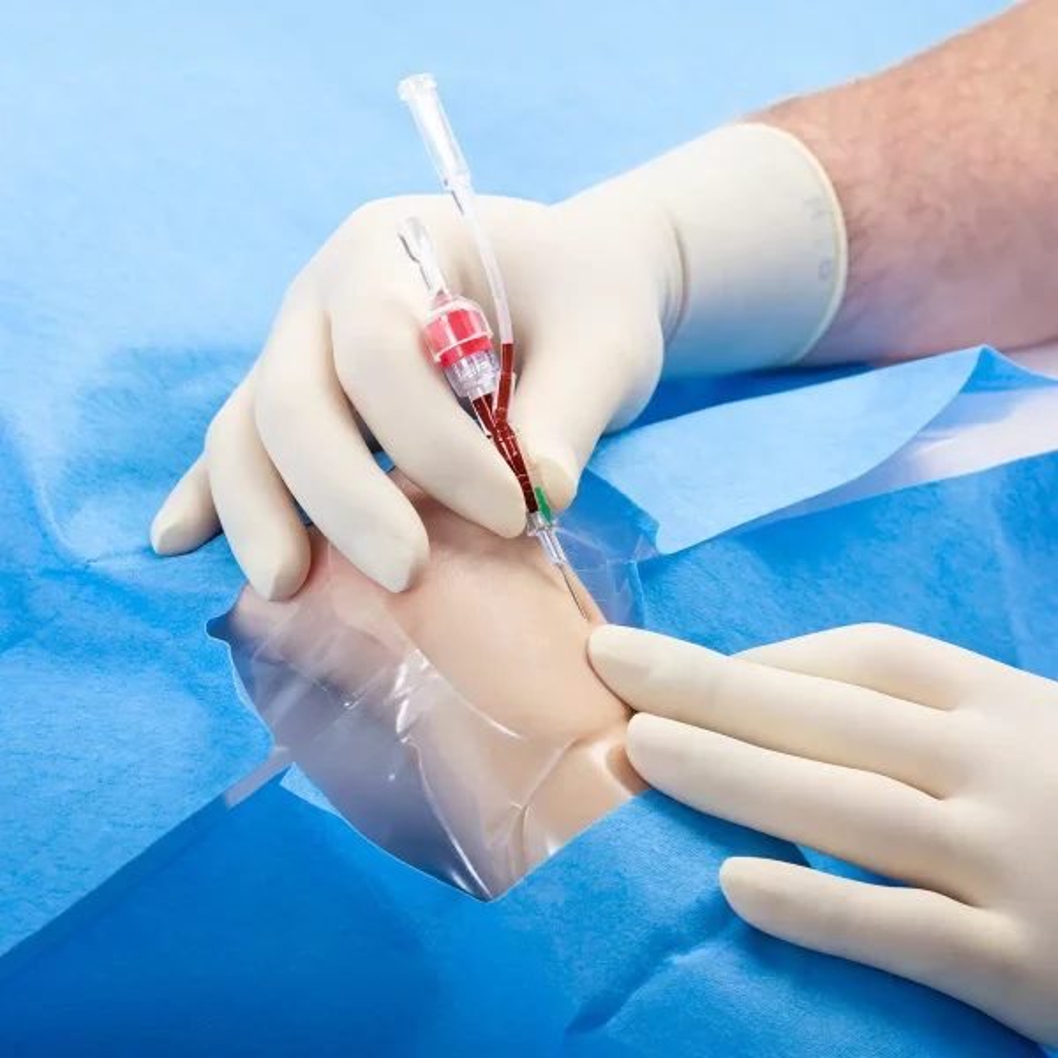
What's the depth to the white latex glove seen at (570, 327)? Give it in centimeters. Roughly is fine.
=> approximately 48 centimeters
